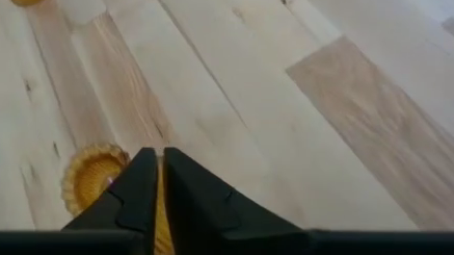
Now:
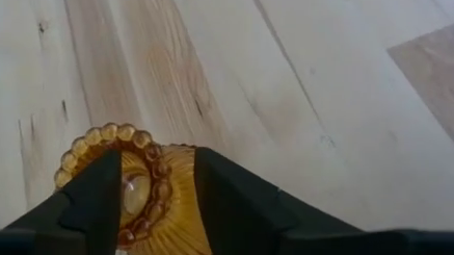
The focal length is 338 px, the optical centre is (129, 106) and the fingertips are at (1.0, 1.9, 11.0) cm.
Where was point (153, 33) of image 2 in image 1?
[117, 78]
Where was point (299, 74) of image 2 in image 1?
[227, 94]
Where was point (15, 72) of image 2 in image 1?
[10, 126]
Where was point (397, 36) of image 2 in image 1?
[289, 59]
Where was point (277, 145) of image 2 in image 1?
[220, 150]
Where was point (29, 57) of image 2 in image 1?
[21, 112]
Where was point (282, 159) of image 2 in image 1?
[224, 160]
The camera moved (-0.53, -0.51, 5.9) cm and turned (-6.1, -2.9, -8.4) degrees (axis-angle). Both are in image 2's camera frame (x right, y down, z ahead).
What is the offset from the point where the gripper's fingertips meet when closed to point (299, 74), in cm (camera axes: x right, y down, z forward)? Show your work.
In image 1: (227, 94)
Lens distortion: small
With the camera's turn undone = (227, 94) rotated by (6.1, 2.9, 8.4) degrees = (250, 73)
Disparity in x = 250 − 299 = -49 px
Pixels from centre = 250 − 129 = 121 px
Depth = (focal length × move right − pixels from centre × move ahead) ÷ disparity = (338 × (-0.53) − 121 × 5.9) ÷ (-49) = (-179.14 − 713.9) ÷ (-49) = -893.04 ÷ (-49) = 18.2 cm
Right of the camera = (x − centre x) × depth ÷ focal length = (299 − 129) × 18.2 ÷ 338 = 9.2 cm
Down from the camera = (y − centre y) × depth ÷ focal length = (74 − 106) × 18.2 ÷ 338 = -1.7 cm
From the fingertips = (right, down, depth) − fingertips = (9.2, -1.7, 18.2) − (1.0, 1.9, 11.0) = (8.2, -3.6, 7.2) cm
Between the fingers? no
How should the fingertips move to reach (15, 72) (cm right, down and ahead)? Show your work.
In image 1: (10, 126)
Lens distortion: small
With the camera's turn undone = (10, 126) rotated by (6.1, 2.9, 8.4) degrees = (30, 74)
Disparity in x = 30 − 15 = 15 px
Pixels from centre = 30 − 129 = -99 px
Depth = (focal length × move right − pixels from centre × move ahead) ÷ disparity = (338 × (-0.53) − (-99) × 5.9) ÷ 15 = (-179.14 − (-584.1)) ÷ 15 = 404.96 ÷ 15 = 27.0 cm
Right of the camera = (x − centre x) × depth ÷ focal length = (15 − 129) × 27.0 ÷ 338 = -9.1 cm
Down from the camera = (y − centre y) × depth ÷ focal length = (72 − 106) × 27.0 ÷ 338 = -2.7 cm
From the fingertips = (right, down, depth) − fingertips = (-9.1, -2.7, 27.0) − (1.0, 1.9, 11.0) = (-10.1, -4.6, 16.0) cm
Between the fingers? no
